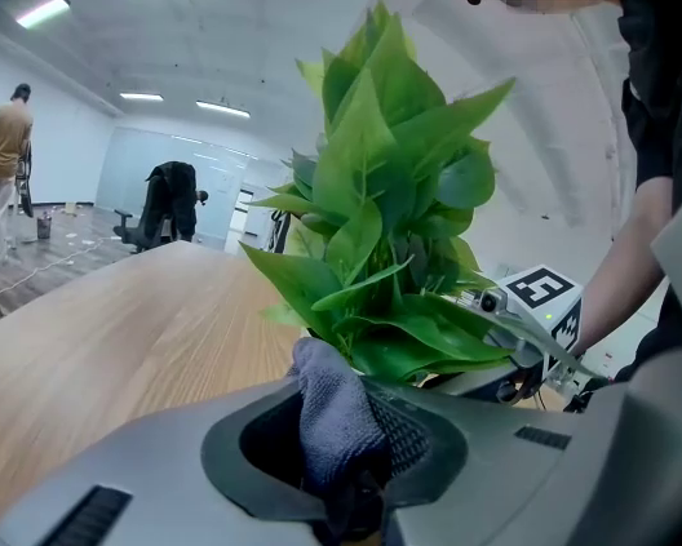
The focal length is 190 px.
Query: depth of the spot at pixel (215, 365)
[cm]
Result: Looks like 19.4 centimetres.
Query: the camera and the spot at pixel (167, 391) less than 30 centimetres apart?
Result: Yes.
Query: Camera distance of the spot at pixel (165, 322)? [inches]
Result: Close to 8.5 inches.
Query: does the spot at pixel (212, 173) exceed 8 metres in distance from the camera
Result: No.
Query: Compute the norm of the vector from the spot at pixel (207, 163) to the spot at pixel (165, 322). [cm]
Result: Approximately 545.9 centimetres.
